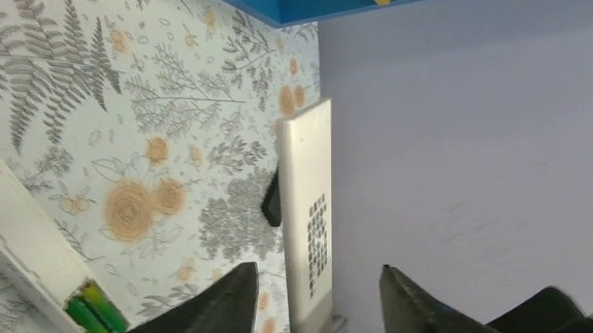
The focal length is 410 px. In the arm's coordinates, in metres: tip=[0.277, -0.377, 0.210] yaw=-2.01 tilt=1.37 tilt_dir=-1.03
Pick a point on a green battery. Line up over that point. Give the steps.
Green battery: at (76, 309)
Where the gripper would land: (23, 268)
Error right in the picture ≈ 0.033 m
Error up in the picture ≈ -0.025 m
Picture right, in the arm's axes = (cos(yaw), sin(yaw)) = (cos(-2.01), sin(-2.01)) = (-0.425, -0.905)
Picture up, in the arm's axes = (-sin(yaw), cos(yaw)) = (0.905, -0.425)
Move = error right × picture right + error up × picture up = 0.033 × (-0.425, -0.905) + (-0.025) × (0.905, -0.425) = (-0.037, -0.019) m
Target = tip + move = (0.277, -0.377) + (-0.037, -0.019) = (0.240, -0.396) m
Distance to move = √((-0.037)² + (-0.019)²) = 0.042 m
Lined up to begin with (within 0.02 m)? 0.042 ≥ 0.02, so no
